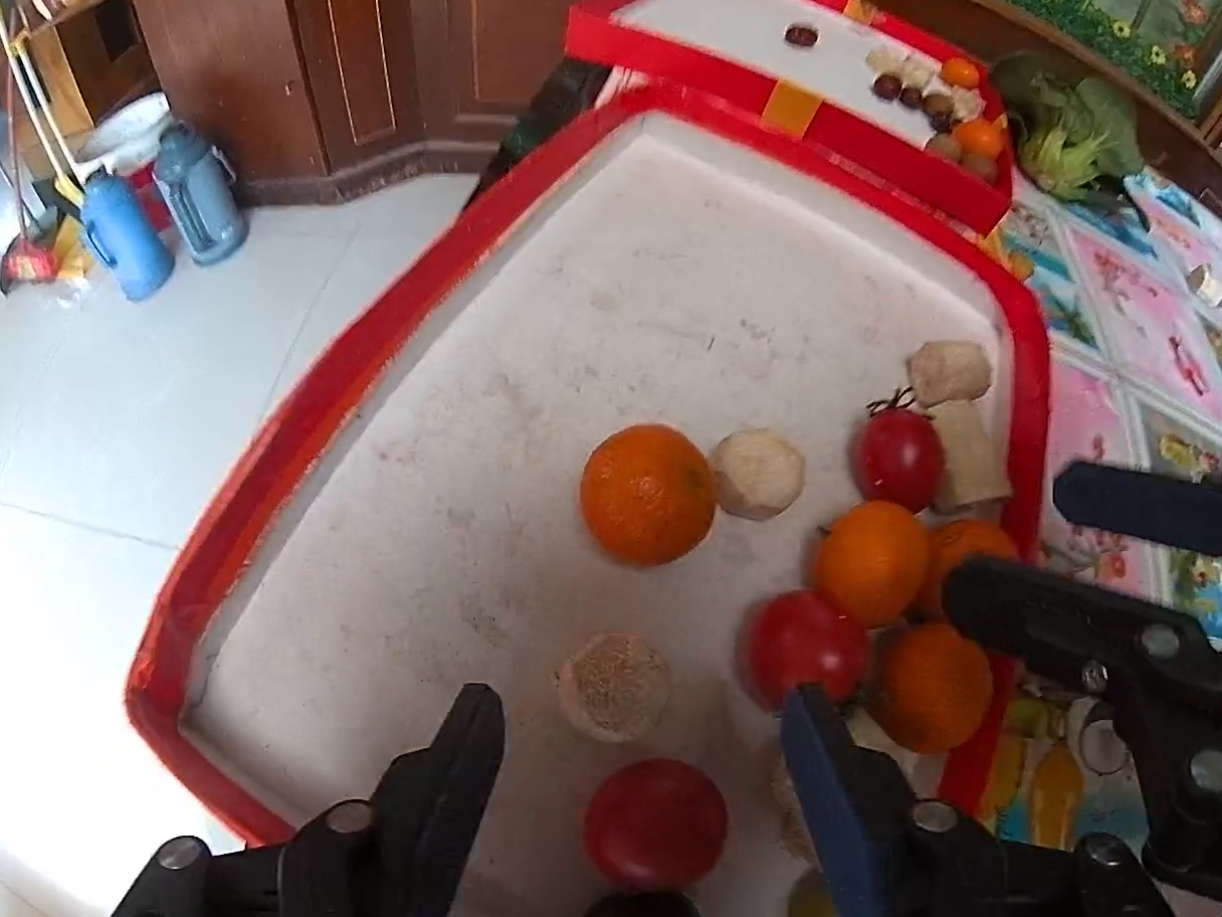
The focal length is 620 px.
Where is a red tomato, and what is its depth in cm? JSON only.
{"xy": [798, 639], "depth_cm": 14.4}
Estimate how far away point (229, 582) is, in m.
0.132
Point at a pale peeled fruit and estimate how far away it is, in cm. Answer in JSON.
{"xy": [759, 472], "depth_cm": 16.7}
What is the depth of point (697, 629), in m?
0.166
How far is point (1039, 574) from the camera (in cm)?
9.6
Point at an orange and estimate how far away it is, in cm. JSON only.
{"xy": [647, 495], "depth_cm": 14.5}
